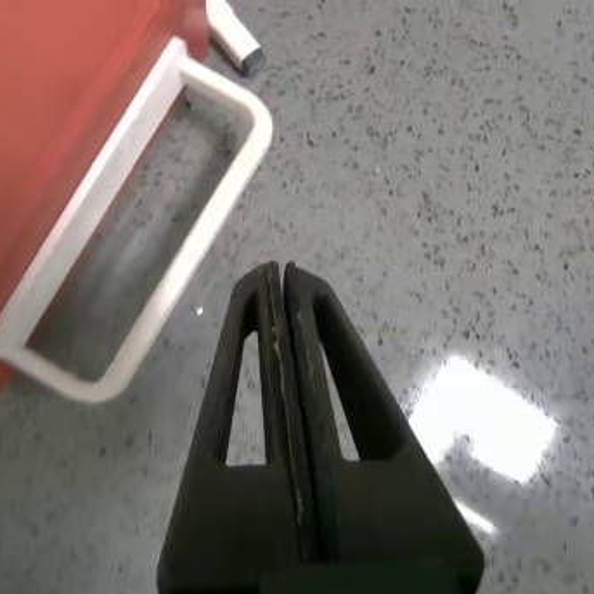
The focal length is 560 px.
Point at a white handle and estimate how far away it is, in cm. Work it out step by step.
Position in the image: (177, 71)
Edge pixels: (44, 383), (224, 79)
Apparent span = sqrt((224 - 44)^2 + (383 - 79)^2) = 353 px
Real span: about 14.7 cm
Distance from the camera = focal length * real span / apparent span = 560 * 14.7 / 353 = 23.3 cm
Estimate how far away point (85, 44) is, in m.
0.207
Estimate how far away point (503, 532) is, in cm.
26.2
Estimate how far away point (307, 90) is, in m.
0.283
